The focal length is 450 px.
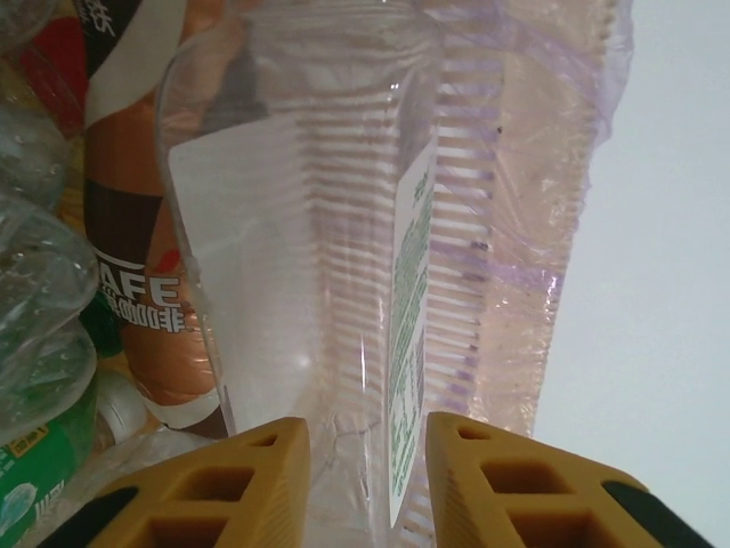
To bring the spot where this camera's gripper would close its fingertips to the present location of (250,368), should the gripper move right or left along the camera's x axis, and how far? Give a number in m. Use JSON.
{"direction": "left", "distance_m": 0.032}

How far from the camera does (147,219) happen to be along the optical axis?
10.0 centimetres

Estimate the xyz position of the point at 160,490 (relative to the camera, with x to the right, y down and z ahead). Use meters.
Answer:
(-0.029, 0.032, 0.064)

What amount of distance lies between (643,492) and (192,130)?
0.331 ft

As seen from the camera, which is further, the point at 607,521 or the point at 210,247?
the point at 210,247

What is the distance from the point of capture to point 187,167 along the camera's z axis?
9.5 cm

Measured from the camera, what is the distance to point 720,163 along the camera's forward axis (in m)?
0.31

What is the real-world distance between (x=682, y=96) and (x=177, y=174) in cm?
32.4

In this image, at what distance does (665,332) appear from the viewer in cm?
37.5

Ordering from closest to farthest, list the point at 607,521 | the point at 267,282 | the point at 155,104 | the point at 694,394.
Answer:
the point at 607,521 → the point at 155,104 → the point at 267,282 → the point at 694,394

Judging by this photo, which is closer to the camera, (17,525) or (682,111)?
(17,525)

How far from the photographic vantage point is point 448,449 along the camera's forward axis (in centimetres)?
7.5

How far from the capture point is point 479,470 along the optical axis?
0.221ft

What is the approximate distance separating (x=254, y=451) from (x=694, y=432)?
0.50 metres

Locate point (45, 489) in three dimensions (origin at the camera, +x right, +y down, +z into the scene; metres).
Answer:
(-0.075, 0.052, 0.104)

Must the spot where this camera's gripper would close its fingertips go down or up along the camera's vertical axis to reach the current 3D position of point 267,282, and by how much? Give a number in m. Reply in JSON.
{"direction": "up", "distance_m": 0.031}

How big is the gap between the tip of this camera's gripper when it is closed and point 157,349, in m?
0.06

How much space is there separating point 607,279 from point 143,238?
0.35 m

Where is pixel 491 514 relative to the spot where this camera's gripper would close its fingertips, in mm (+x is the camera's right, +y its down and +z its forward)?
(16, -3, -37)

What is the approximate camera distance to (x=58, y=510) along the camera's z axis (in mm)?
112

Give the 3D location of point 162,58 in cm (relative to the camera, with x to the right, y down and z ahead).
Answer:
(-3.8, -4.1, 8.5)

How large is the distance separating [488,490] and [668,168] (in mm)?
332

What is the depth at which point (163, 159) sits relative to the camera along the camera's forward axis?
0.299 feet

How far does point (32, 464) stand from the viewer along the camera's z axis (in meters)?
0.10

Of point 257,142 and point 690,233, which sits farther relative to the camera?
point 690,233

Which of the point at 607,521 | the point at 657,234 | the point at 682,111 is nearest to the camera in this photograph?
the point at 607,521

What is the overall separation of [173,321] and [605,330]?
368 millimetres
